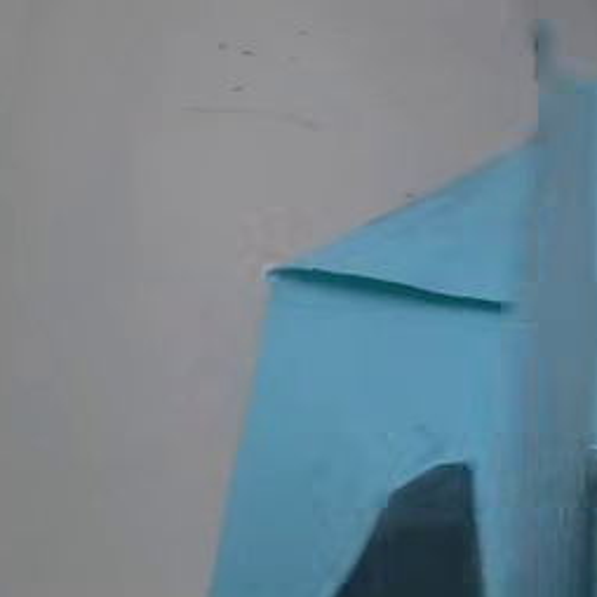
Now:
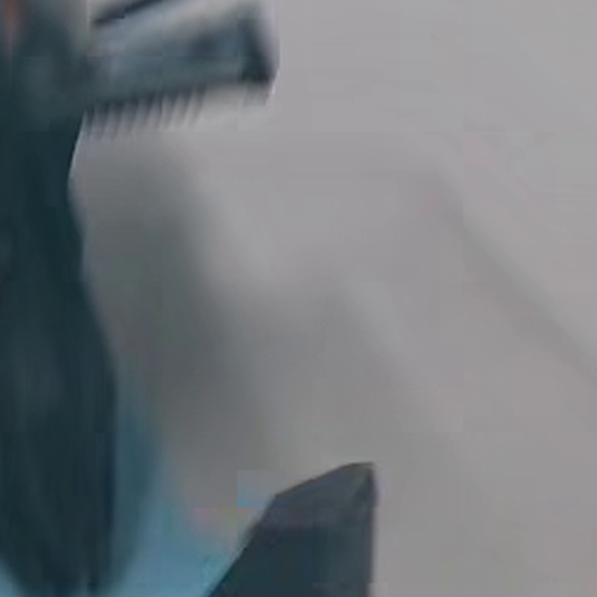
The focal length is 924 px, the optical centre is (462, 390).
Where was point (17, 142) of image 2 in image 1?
out of view
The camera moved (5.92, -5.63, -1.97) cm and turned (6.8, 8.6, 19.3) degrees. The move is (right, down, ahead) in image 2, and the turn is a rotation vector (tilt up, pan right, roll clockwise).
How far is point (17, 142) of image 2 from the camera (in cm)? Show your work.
In image 1: out of view, so can't triangulate
Depth ~ 14.0 cm
